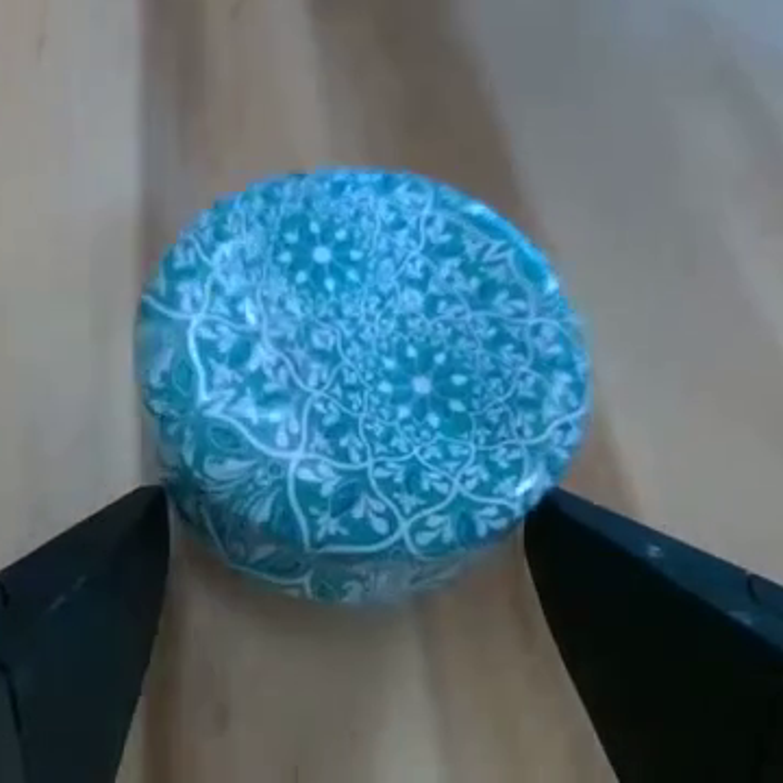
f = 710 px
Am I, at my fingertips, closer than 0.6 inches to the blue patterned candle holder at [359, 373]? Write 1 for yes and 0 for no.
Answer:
0
